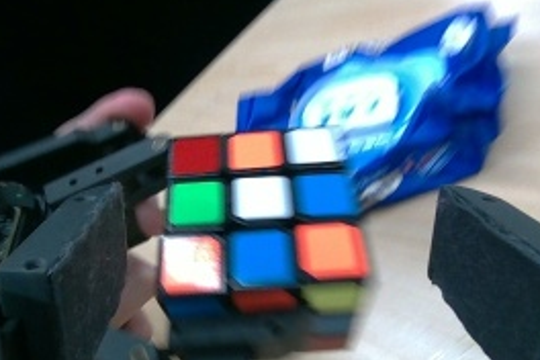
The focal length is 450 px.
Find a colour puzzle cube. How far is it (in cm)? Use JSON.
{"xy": [266, 268], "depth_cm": 11.4}
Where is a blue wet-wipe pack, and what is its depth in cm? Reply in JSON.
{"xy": [403, 97], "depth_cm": 29.1}
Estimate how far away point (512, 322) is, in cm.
7.3
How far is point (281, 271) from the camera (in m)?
0.114
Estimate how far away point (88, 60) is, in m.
0.994
